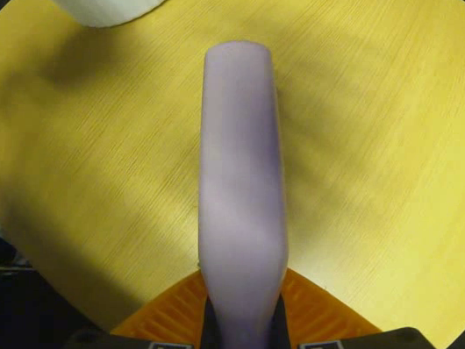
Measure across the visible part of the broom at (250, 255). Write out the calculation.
Physical size ≈ 3.2 cm
Endpoints: (199, 255), (287, 255)
Apparent size = 287 - 199 = 88 px
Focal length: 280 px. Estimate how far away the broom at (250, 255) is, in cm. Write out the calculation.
Depth = focal length * physical size / apparent size = 280 * 3.2 / 88 = 10.2 cm
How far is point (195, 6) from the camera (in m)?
0.22
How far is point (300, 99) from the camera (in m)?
0.21
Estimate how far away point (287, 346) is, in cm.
7.1
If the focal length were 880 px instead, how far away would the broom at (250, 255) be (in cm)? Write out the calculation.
Depth = focal length * physical size / apparent size = 880 * 3.2 / 88 = 32.0 cm
